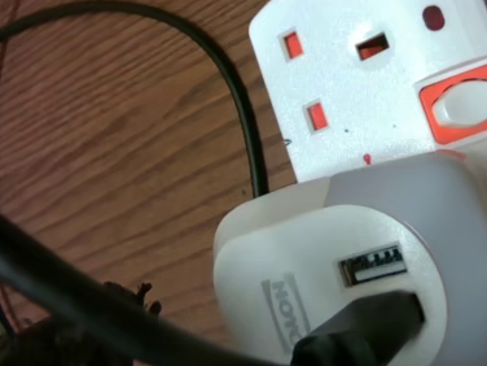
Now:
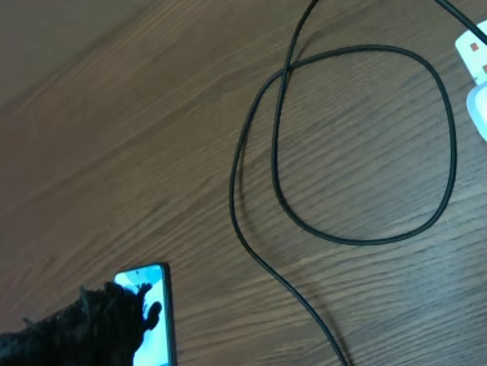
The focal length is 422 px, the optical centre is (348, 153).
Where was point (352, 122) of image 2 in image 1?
[96, 170]
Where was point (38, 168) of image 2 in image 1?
out of view
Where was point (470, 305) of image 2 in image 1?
out of view
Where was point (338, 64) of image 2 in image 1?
[74, 36]
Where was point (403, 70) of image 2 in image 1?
[179, 69]
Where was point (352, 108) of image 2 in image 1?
[96, 139]
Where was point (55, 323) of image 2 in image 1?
on the gripper
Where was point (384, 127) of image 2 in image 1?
[145, 193]
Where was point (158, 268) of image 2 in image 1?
out of view
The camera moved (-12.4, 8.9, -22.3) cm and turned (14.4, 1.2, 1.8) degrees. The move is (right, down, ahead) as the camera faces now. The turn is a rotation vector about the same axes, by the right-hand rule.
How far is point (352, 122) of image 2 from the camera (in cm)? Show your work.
In image 1: (96, 170)
Lens distortion: small
Corrected for the turn = (96, 170) rotated by (-14.4, -1.2, -1.8) degrees = (74, 289)
Disparity in x = 74 - 352 = -278 px
Pixels from centre = 74 - 348 = -274 px
Depth = (focal length * move right - pixels from centre * move ahead) / disparity = (422 * (-12.4) - (-274) * (-22.3)) / (-278) = (-5232.8 - 6110.2) / (-278) = -11343 / (-278) = 40.8 cm
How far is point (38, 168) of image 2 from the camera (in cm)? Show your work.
In image 1: out of view, so can't triangulate
Depth by eye: about 57.0 cm
